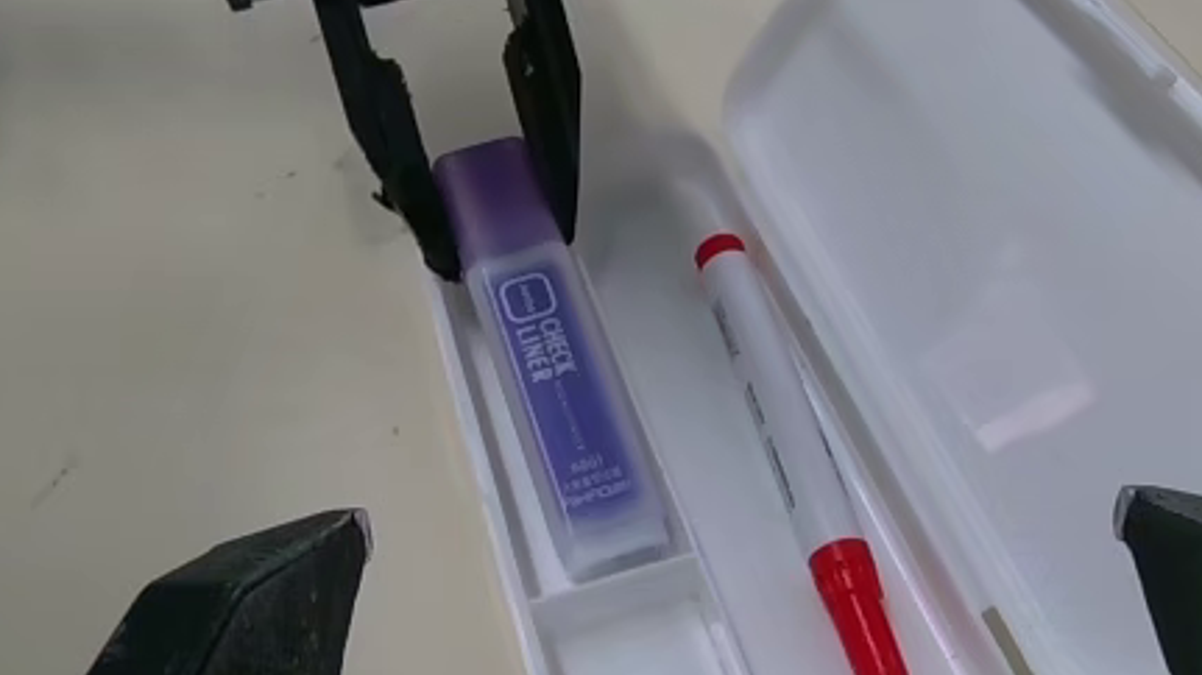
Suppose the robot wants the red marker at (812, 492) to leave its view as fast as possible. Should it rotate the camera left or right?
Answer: left
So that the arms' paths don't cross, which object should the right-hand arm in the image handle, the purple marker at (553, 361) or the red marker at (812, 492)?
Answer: the red marker
